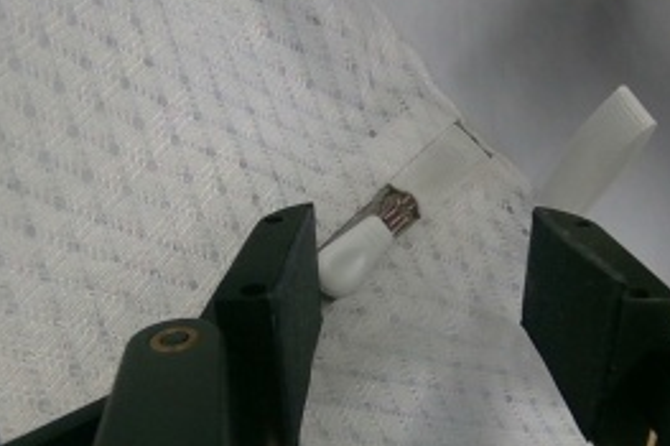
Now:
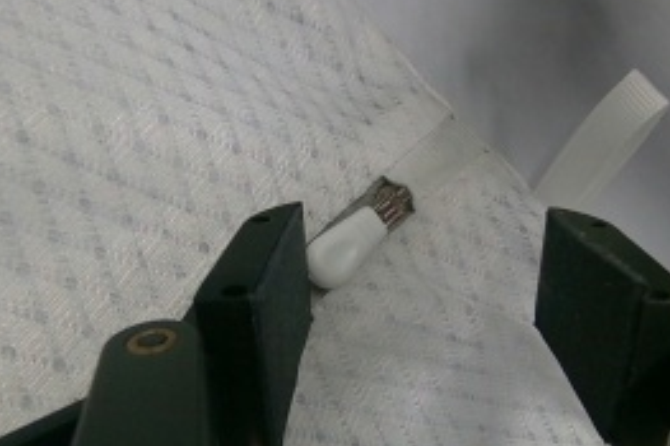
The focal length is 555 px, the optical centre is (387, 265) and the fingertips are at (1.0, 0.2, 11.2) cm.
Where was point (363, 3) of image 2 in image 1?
[376, 3]
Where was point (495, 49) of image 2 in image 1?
[506, 47]
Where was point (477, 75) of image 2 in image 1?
[490, 74]
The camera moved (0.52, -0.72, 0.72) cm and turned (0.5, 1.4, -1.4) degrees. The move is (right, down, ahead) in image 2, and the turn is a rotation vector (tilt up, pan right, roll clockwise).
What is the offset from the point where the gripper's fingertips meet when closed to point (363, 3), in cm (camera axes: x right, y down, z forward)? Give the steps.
Same point in image 1: (376, 3)
Lens distortion: too large to triangulate
Estimated depth ≈ 14.8 cm
Right of the camera = (x - centre x) × depth / focal length = (363 - 387) × 14.8 / 555 = -0.6 cm
Down from the camera = (y - centre y) × depth / focal length = (3 - 265) × 14.8 / 555 = -7.0 cm
Offset = (right, down, depth) - fingertips = (-0.6, -7.0, 14.8) - (1.0, 0.2, 11.2) = (-1.6, -7.2, 3.6) cm
Between the fingers? no
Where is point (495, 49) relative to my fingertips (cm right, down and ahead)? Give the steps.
Same point in image 1: (506, 47)
Lens distortion: too large to triangulate
Estimated depth ≈ 16.6 cm
Right of the camera = (x - centre x) × depth / focal length = (495 - 387) × 16.6 / 555 = 3.2 cm
Down from the camera = (y - centre y) × depth / focal length = (49 - 265) × 16.6 / 555 = -6.5 cm
Offset = (right, down, depth) - fingertips = (3.2, -6.5, 16.6) - (1.0, 0.2, 11.2) = (2.2, -6.7, 5.4) cm
Between the fingers? no
